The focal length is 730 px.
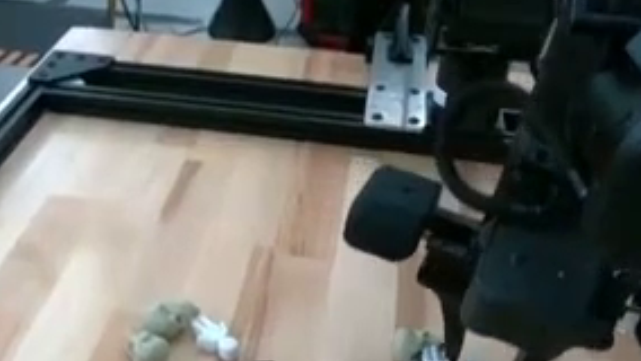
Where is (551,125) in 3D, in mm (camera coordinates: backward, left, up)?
(-313, -95, 22)

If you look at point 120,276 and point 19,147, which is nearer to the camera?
point 120,276

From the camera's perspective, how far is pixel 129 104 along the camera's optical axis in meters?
0.627

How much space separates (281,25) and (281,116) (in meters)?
2.271

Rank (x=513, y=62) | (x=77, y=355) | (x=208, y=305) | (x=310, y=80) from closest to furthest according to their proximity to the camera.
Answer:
(x=77, y=355)
(x=208, y=305)
(x=513, y=62)
(x=310, y=80)

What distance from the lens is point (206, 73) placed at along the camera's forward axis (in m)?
0.677

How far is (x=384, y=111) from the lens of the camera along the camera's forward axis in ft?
2.067

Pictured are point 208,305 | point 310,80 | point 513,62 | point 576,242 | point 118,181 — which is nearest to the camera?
point 576,242

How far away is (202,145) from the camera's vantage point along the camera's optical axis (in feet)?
1.990

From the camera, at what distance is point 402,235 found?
1.226 ft

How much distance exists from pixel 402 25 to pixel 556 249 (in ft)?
1.513

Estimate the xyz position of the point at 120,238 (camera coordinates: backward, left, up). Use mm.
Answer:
(-501, 139, -40)

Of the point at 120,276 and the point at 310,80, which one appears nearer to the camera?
the point at 120,276

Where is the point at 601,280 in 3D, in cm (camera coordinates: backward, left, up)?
(-30.1, -11.4, -4.1)

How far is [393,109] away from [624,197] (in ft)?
1.343

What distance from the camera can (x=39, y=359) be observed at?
1.327 feet

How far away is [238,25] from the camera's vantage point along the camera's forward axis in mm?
2736

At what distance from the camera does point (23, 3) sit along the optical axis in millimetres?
2972

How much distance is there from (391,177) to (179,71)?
0.340 metres

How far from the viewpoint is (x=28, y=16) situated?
2.874 metres

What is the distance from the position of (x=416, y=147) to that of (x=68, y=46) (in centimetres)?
36.8

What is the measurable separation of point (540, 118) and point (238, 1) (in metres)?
2.532

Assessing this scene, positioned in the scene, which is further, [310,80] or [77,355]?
[310,80]
